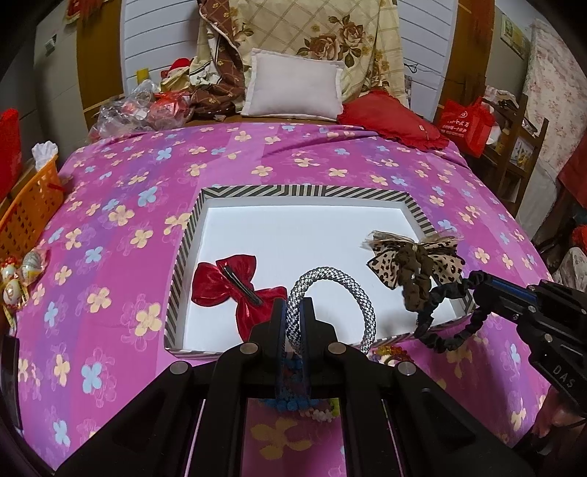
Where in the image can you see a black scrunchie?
(451, 337)

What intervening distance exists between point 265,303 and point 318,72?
0.971 meters

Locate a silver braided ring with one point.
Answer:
[367, 312]

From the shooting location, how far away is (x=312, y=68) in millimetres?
744

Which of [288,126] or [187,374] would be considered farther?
[288,126]

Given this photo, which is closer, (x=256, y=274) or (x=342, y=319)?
(x=342, y=319)

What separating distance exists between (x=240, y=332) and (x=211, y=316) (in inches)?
1.54

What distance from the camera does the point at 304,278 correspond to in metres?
0.122

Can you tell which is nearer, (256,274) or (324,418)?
(324,418)

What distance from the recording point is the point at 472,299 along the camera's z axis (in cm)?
20.1

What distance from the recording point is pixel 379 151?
0.537 metres

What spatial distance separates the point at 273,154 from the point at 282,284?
313mm

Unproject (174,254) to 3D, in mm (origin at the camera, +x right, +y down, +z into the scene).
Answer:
(-152, 10, 261)

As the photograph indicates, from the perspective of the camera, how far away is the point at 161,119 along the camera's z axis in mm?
628

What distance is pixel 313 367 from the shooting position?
72 millimetres

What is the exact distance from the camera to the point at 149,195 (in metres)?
0.319

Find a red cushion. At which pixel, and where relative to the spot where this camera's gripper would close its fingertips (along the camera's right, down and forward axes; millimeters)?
(392,121), offset (338, -463, 504)

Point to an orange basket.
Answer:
[28, 206]

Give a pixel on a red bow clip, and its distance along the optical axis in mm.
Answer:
[223,282], 220 mm

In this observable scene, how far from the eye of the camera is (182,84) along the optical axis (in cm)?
68.7

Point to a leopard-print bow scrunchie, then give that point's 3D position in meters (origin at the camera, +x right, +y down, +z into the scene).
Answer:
(414, 262), at (0.146, 0.019, 0.246)

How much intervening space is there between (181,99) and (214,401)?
3.167 feet

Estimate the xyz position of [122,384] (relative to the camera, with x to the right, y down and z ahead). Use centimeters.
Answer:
(-17.2, 13.8, 14.4)
